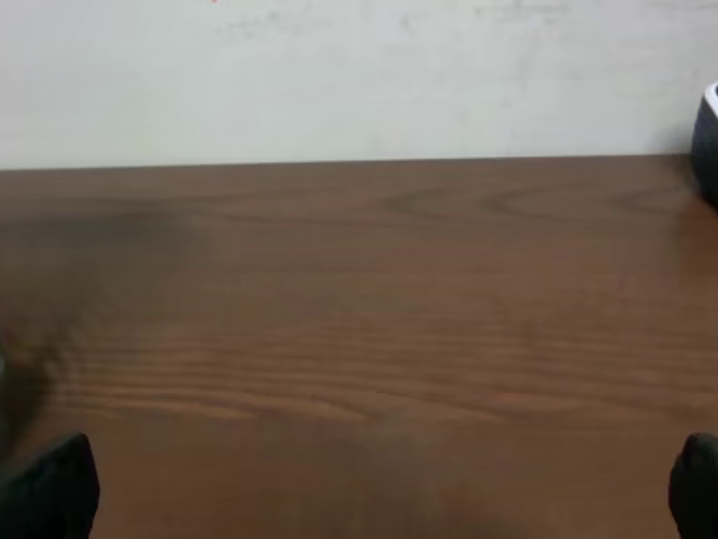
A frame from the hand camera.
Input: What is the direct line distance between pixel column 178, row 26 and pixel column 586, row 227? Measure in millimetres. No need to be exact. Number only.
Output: 391
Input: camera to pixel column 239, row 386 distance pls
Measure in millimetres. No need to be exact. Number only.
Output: 346
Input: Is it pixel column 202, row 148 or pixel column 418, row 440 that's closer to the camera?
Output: pixel column 418, row 440
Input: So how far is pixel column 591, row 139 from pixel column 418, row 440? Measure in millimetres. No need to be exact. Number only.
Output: 385
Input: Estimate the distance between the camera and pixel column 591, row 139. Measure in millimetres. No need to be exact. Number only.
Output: 563
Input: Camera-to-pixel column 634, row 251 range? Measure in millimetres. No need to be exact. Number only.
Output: 435
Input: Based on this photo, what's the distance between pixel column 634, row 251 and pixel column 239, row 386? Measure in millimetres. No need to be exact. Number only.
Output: 297
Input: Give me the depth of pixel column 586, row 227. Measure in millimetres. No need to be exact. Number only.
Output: 467
